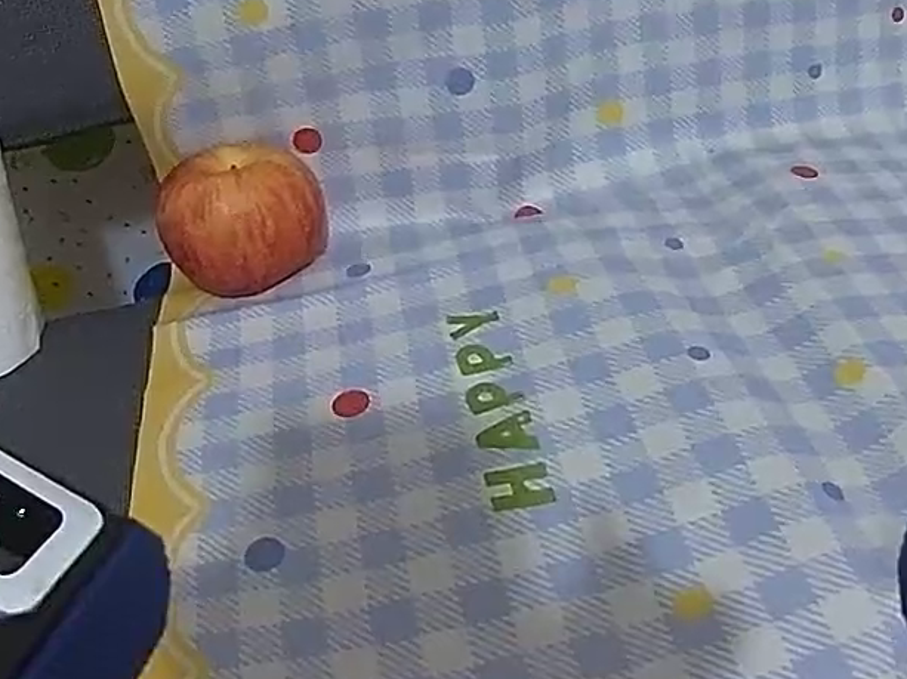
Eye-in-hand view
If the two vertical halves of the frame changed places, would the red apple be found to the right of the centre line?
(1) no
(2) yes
(2)
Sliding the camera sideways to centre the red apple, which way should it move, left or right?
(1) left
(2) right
(1)
